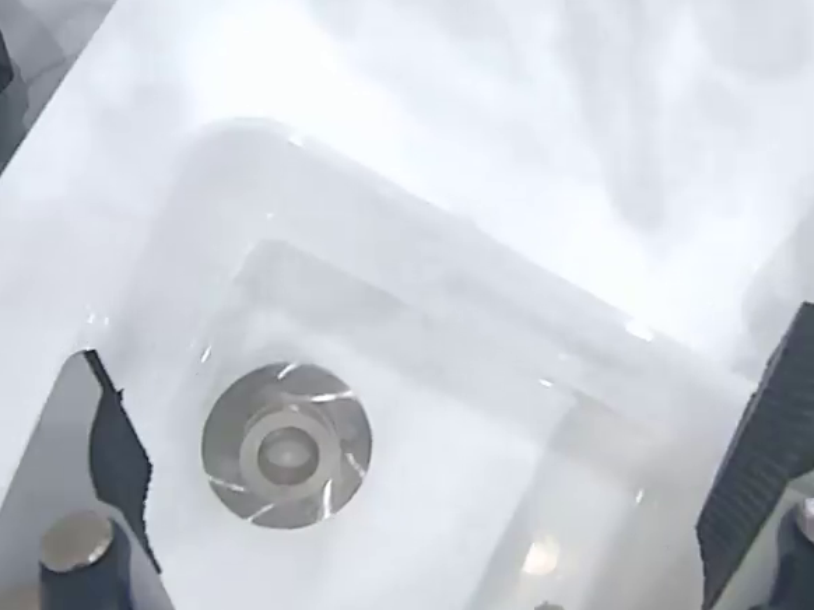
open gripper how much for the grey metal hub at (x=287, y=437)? About 5.3 centimetres across.
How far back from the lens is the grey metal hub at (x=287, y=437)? I'd say 21.6 centimetres.
